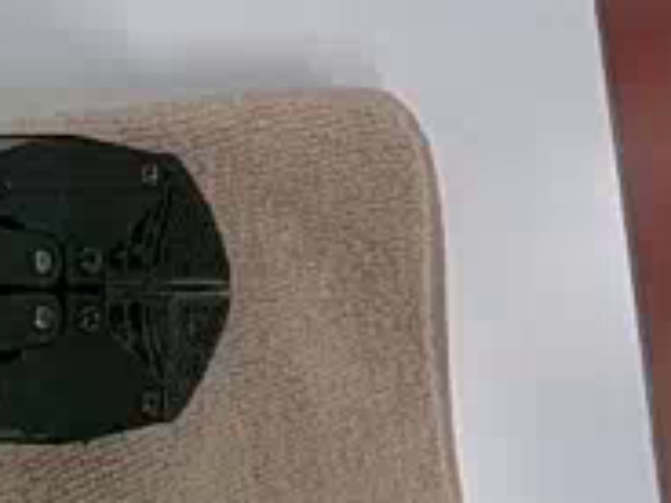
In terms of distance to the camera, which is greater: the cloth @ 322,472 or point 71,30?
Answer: The cloth @ 322,472.
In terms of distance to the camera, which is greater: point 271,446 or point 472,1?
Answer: Point 472,1.
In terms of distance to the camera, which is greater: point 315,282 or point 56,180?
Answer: Point 315,282.
